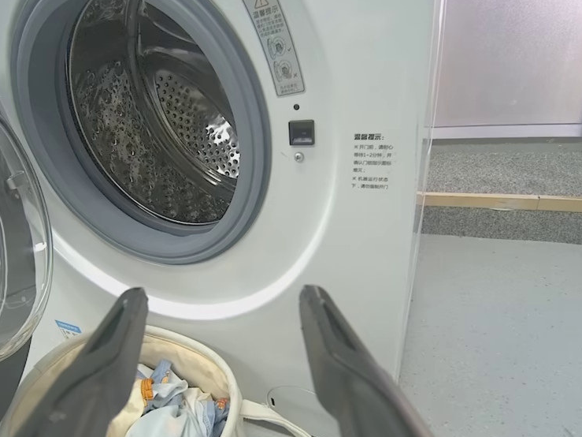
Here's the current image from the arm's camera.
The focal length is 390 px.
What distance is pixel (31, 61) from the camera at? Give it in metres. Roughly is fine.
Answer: Approximately 0.41 m.
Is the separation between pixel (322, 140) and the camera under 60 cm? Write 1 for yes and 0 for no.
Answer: 1
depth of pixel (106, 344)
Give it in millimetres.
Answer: It's 77 mm away.
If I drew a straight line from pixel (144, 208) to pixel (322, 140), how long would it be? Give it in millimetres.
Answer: 331 mm
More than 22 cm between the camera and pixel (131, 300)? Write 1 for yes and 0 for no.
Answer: 0
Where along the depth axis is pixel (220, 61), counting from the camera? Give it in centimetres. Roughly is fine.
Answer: 34 cm.
